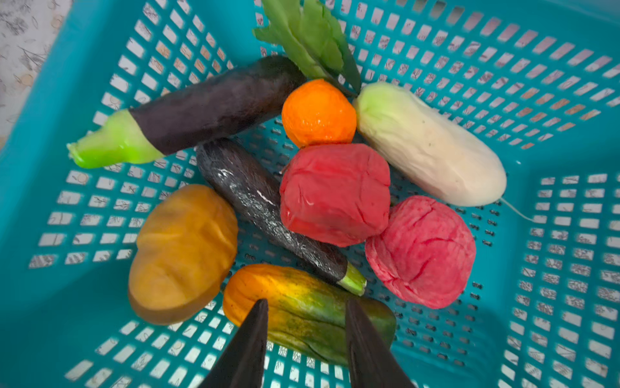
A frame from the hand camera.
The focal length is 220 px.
With image rows numbered from the top starting at zero, is the row number of the food near 181,264 larger than that of the dark eggplant near 227,104?
Answer:
Yes.
Cropping slivers off the image's lower edge, which object is lost sooner, the food near 181,264 or the dark eggplant near 227,104?
Answer:
The food.
